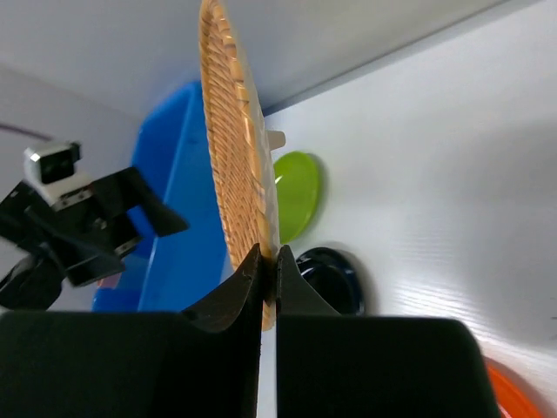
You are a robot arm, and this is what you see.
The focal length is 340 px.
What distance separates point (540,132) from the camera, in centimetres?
28.9
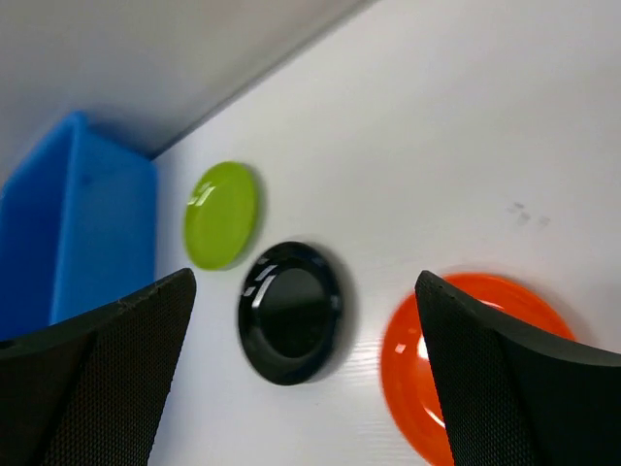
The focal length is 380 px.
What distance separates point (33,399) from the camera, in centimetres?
6.6
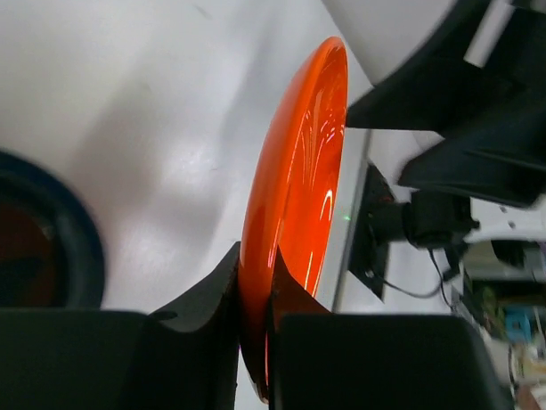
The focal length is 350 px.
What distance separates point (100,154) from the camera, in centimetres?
25.7
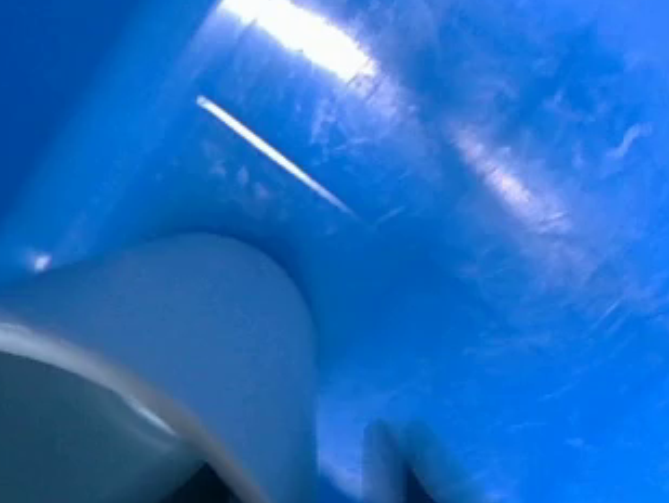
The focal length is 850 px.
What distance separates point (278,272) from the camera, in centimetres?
22.0
